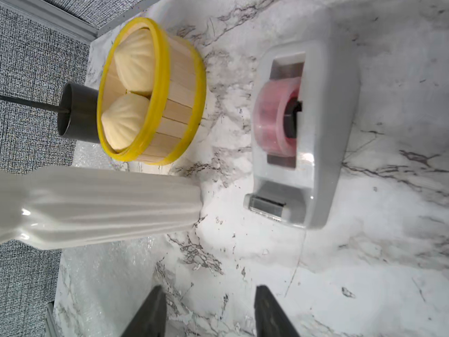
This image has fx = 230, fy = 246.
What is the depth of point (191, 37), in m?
0.302
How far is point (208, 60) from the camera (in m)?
0.274
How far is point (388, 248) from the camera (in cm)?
14.4
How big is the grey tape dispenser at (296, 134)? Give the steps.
Real span: about 16.2 cm
Opposite edges: (278, 221), (323, 8)
Span in pixels = sqrt((323 - 278)^2 + (221 - 8)^2) = 218 px
